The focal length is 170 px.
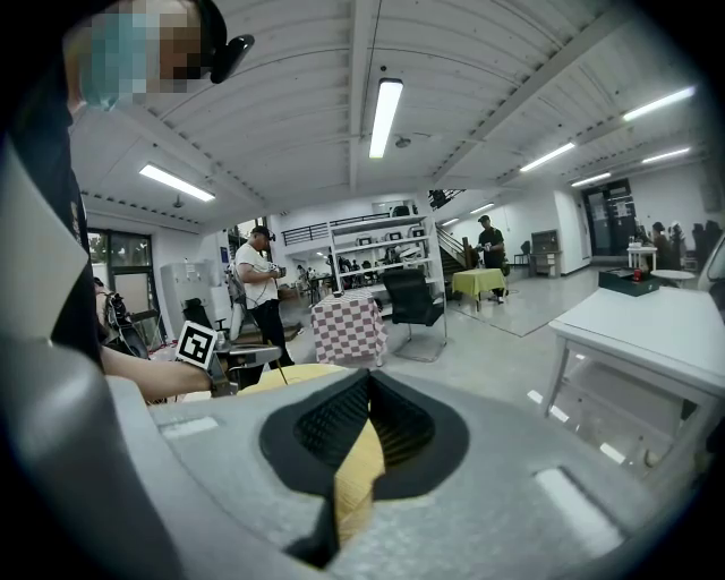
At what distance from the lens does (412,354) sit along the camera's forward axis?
190.9 centimetres

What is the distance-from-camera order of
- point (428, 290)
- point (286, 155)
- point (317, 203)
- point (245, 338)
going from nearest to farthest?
point (428, 290), point (286, 155), point (245, 338), point (317, 203)

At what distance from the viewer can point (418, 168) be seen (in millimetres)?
3253

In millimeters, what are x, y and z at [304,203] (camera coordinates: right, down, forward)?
(-1374, -1831, 3516)

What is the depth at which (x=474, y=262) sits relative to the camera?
5532 mm

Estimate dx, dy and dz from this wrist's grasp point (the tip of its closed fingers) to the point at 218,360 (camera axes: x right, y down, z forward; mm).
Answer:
(-241, 75, 116)

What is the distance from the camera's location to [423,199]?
370.8 cm

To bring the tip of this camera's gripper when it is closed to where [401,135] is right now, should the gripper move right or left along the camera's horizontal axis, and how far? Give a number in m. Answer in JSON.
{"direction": "right", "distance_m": 0.498}

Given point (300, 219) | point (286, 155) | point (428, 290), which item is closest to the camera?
point (428, 290)

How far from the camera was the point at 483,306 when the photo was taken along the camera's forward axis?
9.714 feet

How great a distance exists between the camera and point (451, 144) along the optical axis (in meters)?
2.395

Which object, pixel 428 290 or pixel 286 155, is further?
pixel 286 155

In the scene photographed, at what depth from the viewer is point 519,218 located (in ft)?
12.775

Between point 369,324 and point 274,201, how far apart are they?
11.671 feet

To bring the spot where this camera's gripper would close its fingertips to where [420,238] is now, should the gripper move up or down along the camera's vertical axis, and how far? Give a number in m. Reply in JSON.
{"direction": "up", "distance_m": 0.978}

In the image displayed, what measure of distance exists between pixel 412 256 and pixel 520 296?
2525 millimetres

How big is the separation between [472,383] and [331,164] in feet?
12.145

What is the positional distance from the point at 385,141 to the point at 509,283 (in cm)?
479.5

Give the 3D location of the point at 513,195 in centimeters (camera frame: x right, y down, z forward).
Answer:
(445.4, -269.3, 384.7)

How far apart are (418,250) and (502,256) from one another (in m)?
1.741

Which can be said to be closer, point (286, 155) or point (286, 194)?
point (286, 155)

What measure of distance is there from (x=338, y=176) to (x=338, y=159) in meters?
0.580

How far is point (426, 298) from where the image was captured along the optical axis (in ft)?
5.314

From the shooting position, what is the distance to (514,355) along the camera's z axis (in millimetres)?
1382

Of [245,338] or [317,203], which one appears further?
[317,203]

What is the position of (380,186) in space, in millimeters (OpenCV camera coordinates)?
(335, -2274, 3632)

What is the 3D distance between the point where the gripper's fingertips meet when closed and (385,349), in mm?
1746
